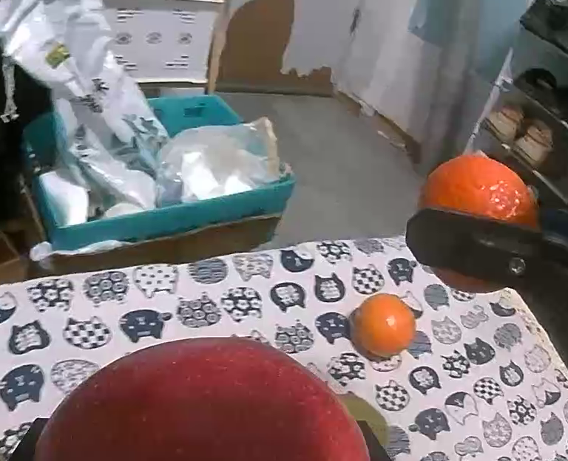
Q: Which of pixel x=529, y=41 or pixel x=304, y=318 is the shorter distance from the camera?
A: pixel x=304, y=318
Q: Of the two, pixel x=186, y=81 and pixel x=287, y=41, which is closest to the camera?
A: pixel x=186, y=81
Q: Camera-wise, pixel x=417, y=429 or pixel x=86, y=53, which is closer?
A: pixel x=417, y=429
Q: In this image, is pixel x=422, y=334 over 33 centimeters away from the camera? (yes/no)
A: yes
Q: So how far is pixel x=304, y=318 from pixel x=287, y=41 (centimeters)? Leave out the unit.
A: 157.8
